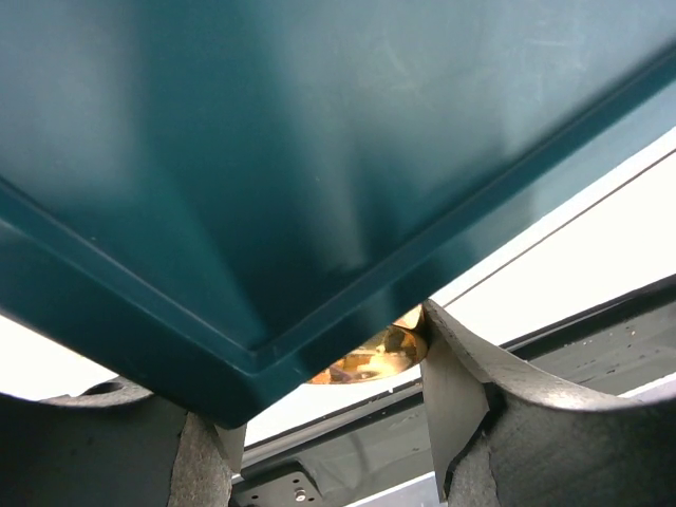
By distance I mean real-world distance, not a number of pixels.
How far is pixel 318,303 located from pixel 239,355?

0.017 metres.

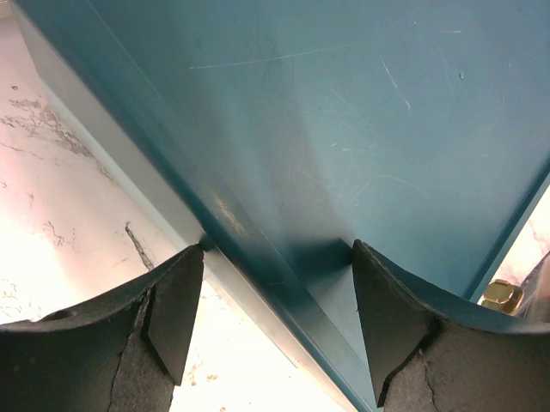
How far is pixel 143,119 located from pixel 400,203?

0.122 metres.

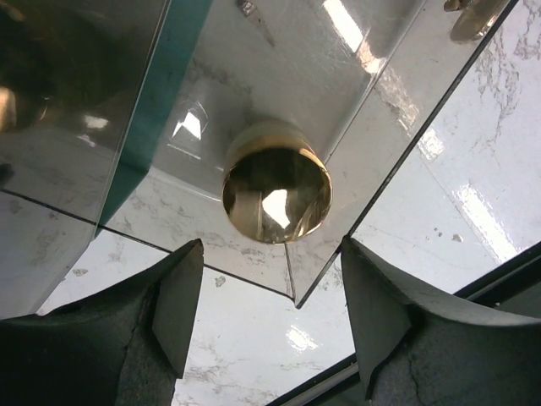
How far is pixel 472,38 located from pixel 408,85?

0.041 metres.

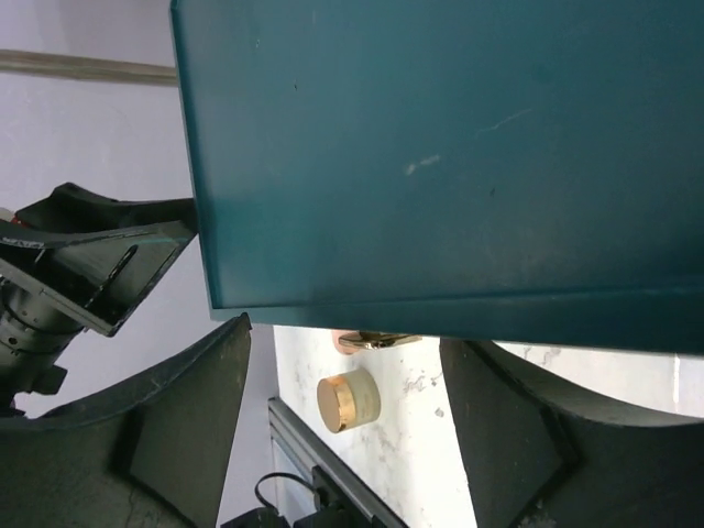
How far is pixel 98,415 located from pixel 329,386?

0.380 metres.

